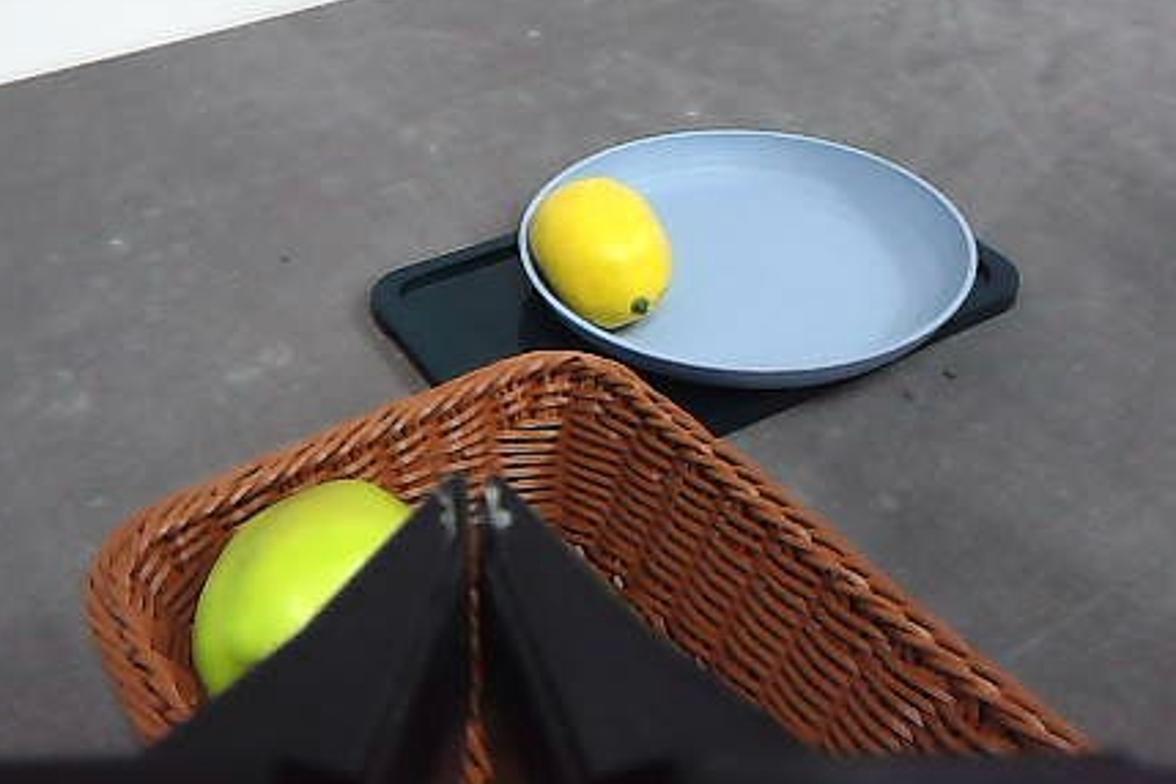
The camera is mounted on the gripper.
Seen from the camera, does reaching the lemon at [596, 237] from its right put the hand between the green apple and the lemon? No
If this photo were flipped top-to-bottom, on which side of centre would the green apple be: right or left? Left
